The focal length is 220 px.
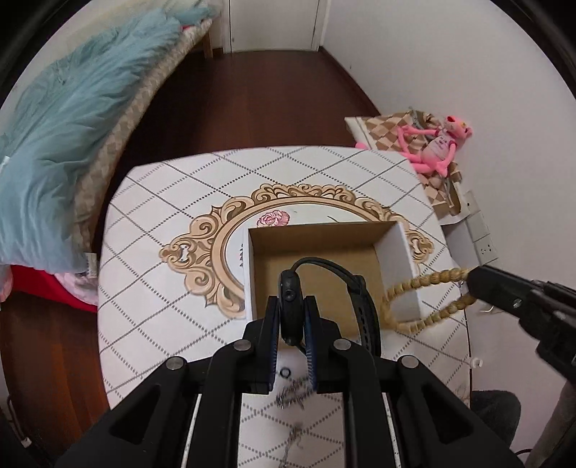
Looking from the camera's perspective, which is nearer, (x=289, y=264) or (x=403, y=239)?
(x=403, y=239)

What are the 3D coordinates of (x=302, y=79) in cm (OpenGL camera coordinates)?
(9.9, 121.0, -128.7)

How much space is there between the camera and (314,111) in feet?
3.67

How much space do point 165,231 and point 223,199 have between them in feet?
0.33

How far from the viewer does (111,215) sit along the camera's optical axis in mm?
287

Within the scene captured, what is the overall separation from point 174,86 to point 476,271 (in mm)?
1883

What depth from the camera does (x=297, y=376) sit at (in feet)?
0.76

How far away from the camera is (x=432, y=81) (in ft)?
1.94

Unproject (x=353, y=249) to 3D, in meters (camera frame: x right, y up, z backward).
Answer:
(0.088, -0.007, -0.295)

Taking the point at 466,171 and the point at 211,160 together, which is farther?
the point at 466,171

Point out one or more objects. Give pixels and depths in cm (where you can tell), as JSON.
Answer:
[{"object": "black ring", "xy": [284, 372]}, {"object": "white table", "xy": [151, 274], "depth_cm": 26.1}, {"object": "black smartwatch", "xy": [290, 293], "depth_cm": 11.3}, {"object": "open white cardboard box", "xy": [405, 259], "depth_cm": 23.1}, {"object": "pink plush toy", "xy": [432, 148], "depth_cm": 62.6}, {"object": "bracelet", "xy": [421, 283]}]

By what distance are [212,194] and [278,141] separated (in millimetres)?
795

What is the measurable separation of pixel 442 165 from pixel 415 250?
47.7cm

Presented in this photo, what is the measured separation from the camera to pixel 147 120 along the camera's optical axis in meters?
1.00

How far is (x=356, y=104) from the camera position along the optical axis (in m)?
1.21

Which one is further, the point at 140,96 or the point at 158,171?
the point at 140,96

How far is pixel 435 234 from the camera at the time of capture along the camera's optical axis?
325mm

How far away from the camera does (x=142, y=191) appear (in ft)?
1.01
